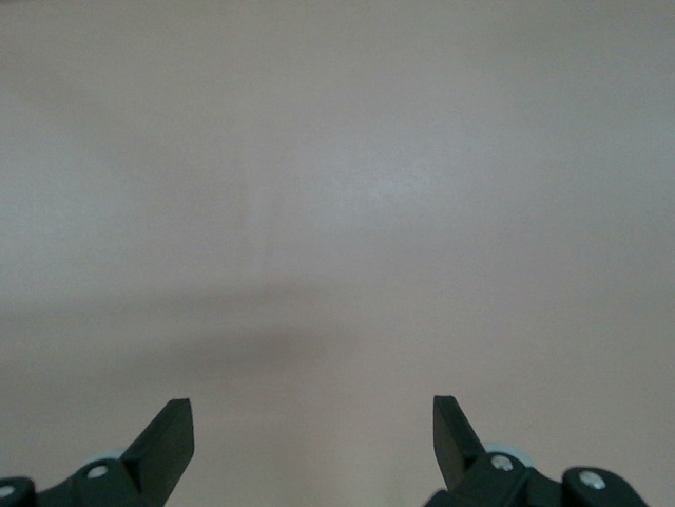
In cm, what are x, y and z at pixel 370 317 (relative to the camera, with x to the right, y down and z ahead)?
(4.9, 9.9, 65.1)

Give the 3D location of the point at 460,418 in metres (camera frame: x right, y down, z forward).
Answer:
(0.038, 0.052, 0.129)

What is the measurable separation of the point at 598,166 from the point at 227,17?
61.8 centimetres

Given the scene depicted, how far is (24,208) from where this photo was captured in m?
0.62

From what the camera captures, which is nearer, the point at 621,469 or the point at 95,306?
the point at 95,306

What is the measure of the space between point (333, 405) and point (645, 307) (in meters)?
0.53

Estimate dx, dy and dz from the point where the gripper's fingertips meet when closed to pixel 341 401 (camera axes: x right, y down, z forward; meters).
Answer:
(0.012, 0.178, 0.497)

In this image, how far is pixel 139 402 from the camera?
65.0cm

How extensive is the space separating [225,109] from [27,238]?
36.7cm

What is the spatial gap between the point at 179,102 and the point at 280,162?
6.91 inches

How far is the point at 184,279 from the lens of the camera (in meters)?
0.64

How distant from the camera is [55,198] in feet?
2.05

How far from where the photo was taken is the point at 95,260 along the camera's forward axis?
0.63 m

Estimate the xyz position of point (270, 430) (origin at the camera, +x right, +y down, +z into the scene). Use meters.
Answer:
(-0.113, 0.284, 0.660)

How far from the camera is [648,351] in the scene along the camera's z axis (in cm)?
66.6

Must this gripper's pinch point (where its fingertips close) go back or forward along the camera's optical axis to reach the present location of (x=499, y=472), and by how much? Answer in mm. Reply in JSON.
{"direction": "back", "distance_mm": 64}

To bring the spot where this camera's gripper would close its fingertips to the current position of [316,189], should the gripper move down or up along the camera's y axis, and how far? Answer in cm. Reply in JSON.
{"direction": "up", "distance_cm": 16.1}

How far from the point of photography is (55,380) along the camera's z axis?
25.35 inches

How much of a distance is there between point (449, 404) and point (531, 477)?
0.04 meters

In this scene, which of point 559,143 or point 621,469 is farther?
point 621,469

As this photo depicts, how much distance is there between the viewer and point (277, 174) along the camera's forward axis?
631mm

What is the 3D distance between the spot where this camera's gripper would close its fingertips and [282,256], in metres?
0.49

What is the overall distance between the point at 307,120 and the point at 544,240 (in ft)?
1.37

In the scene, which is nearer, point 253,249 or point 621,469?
point 253,249

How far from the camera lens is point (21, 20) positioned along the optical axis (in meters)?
0.60
